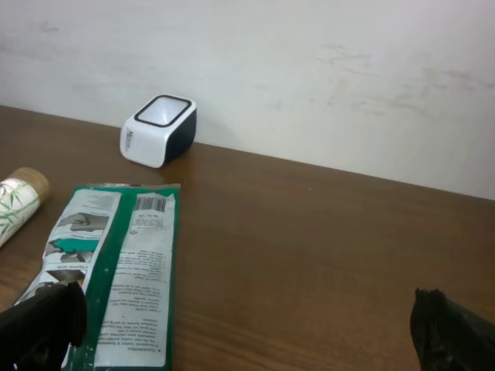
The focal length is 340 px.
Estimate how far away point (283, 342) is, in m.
0.29
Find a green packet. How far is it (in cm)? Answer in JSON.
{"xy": [110, 247], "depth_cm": 33.5}
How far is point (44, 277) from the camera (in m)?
0.29
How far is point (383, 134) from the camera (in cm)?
56.5
